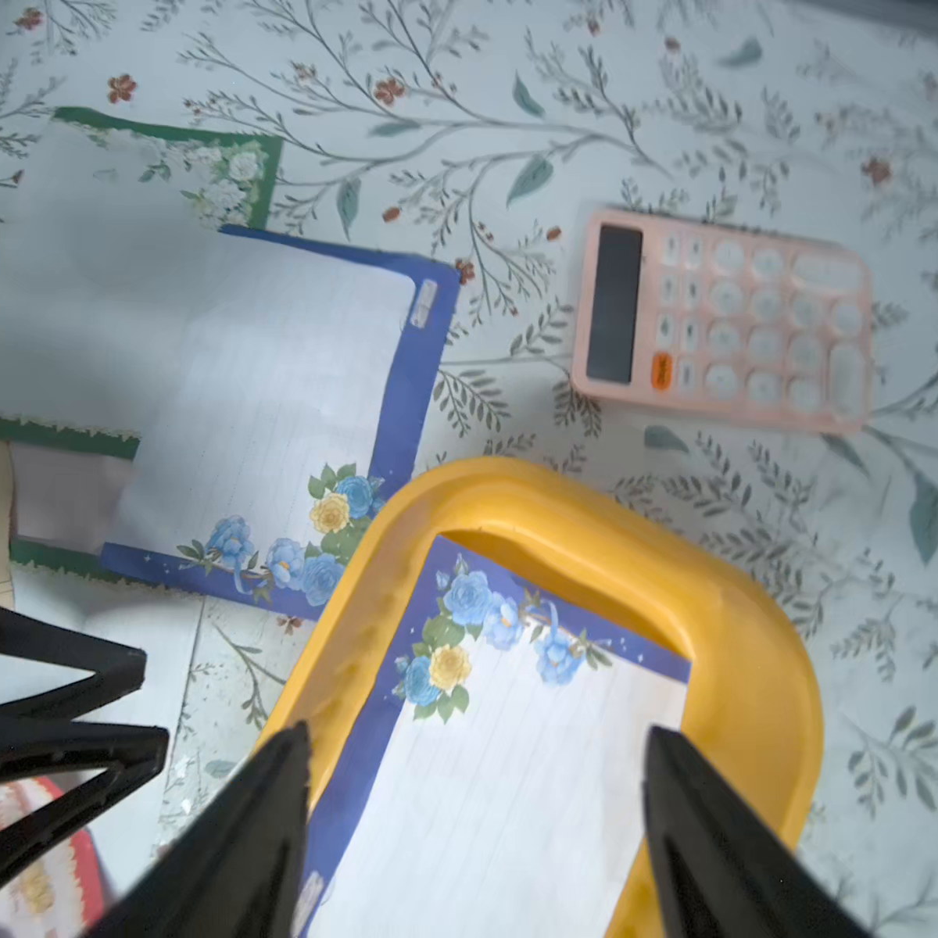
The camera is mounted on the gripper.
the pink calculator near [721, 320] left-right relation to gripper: Right
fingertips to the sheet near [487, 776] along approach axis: 8 centimetres
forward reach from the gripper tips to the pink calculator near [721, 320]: 19 centimetres
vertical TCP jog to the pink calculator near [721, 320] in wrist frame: Up 3 centimetres
